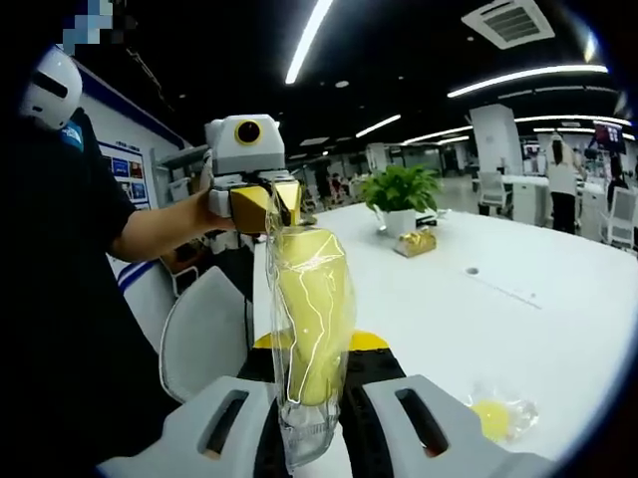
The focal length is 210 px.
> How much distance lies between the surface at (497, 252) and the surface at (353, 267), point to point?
0.53 metres
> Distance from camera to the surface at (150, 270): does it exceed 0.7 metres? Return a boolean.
true
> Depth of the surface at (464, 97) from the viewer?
3.05 metres
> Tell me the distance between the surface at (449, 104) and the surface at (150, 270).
6.05 metres
